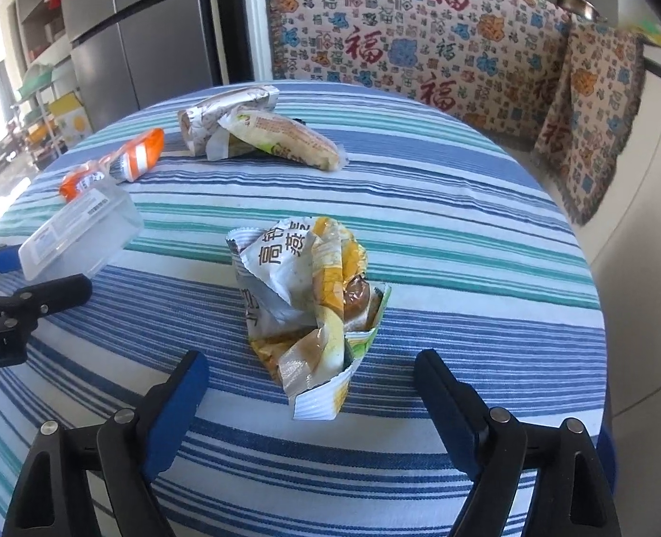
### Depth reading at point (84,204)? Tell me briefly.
Close to 5.3 inches.

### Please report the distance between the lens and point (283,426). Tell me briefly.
3.9 inches or so.

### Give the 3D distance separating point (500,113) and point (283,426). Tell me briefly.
40.4 inches or so.

